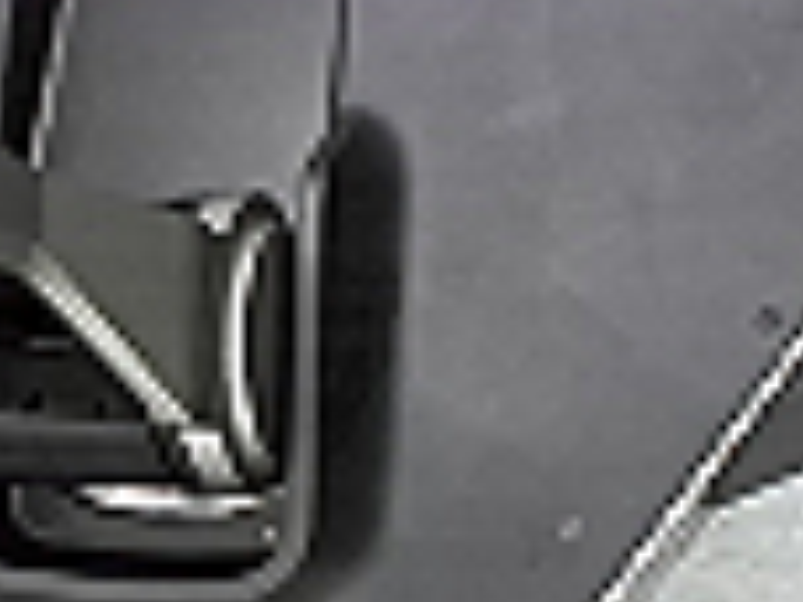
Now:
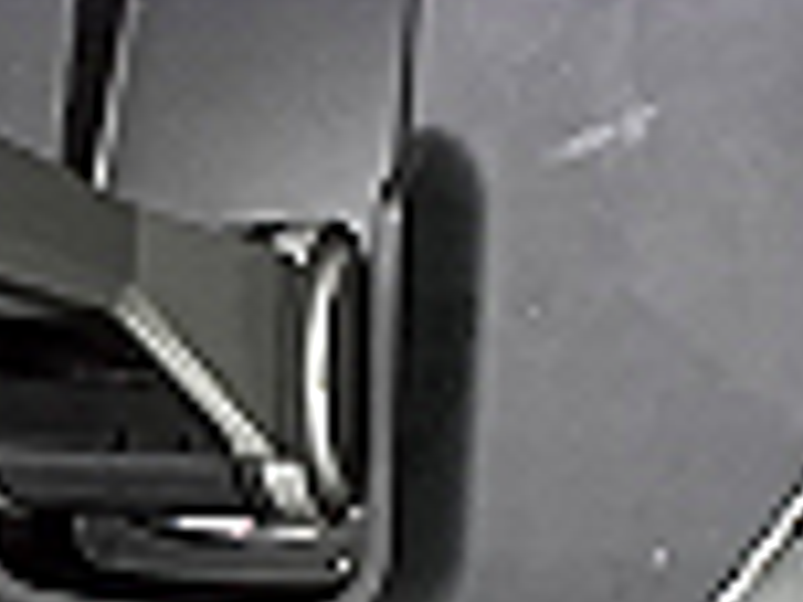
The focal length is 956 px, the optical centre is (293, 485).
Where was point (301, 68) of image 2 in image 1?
[236, 46]
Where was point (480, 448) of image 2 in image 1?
[402, 420]
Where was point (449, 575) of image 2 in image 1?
[371, 545]
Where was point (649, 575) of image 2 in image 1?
[563, 545]
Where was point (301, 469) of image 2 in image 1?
[219, 437]
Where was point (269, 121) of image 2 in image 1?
[205, 98]
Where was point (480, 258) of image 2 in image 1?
[404, 234]
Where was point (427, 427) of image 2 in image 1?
[352, 399]
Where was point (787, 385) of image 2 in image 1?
[693, 359]
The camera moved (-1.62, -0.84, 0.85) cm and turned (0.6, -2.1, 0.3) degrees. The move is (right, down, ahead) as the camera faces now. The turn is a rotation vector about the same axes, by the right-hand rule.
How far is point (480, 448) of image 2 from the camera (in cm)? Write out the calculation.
Match in image 1: (402, 420)
Lens distortion: small
With the camera's turn undone = (402, 420) rotated by (-0.6, 2.1, -0.3) degrees = (437, 429)
Shift in x = 437 − 480 = -43 px
Pixels from centre = 437 − 293 = 144 px
Depth = (focal length × move right − pixels from centre × move ahead) / shift = (956 × (-1.62) − 144 × 0.85) / (-43) = (-1548.72 − 122.4) / (-43) = -1671.12 / (-43) = 38.9 cm
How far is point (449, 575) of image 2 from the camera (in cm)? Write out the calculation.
Match in image 1: (371, 545)
Lens distortion: small
With the camera's turn undone = (371, 545) rotated by (-0.6, 2.1, -0.3) degrees = (407, 555)
Shift in x = 407 − 449 = -42 px
Pixels from centre = 407 − 293 = 114 px
Depth = (focal length × move right − pixels from centre × move ahead) / shift = (956 × (-1.62) − 114 × 0.85) / (-42) = (-1548.72 − 96.9) / (-42) = -1645.62 / (-42) = 39.2 cm
